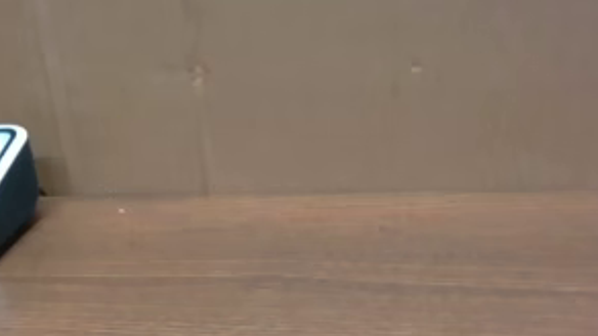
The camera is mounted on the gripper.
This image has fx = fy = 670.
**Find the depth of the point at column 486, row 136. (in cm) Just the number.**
60.6

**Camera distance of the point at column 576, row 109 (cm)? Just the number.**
59.1

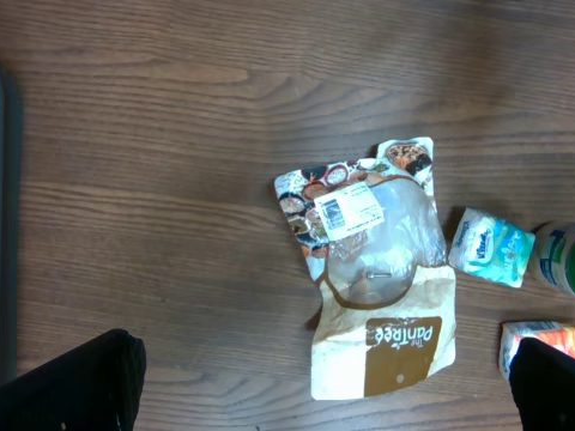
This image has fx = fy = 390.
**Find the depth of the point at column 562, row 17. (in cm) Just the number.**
34.2

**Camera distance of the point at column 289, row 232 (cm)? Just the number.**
36.6

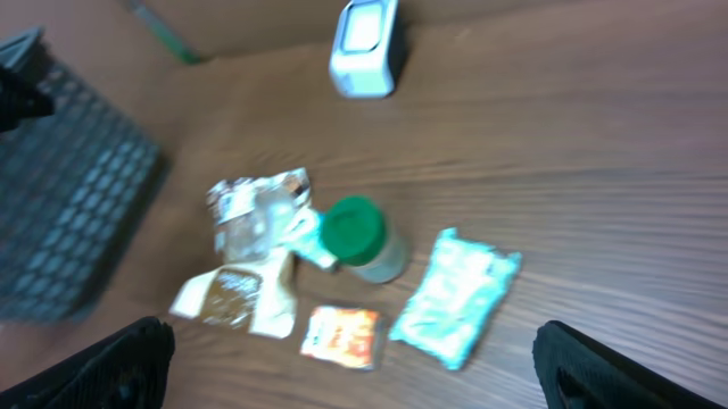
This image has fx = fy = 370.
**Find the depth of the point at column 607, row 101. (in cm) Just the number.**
38.4

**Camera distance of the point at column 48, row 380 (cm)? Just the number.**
6.3

